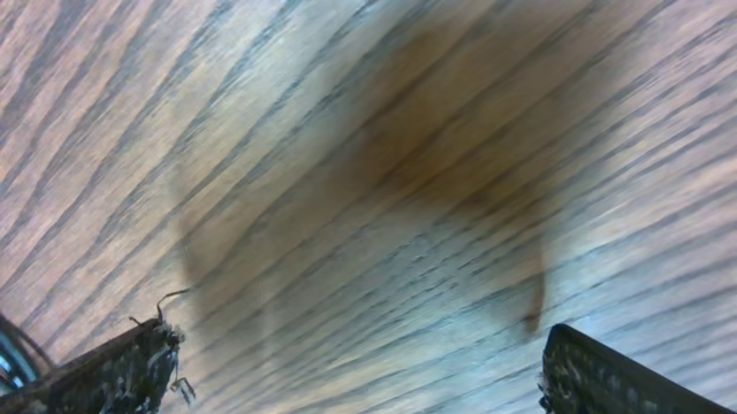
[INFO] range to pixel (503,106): 8 centimetres.
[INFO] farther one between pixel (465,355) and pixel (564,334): Pixel (465,355).
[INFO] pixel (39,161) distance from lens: 10 centimetres.
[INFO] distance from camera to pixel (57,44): 9 centimetres.
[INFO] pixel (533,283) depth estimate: 10 centimetres.
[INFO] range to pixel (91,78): 9 centimetres.
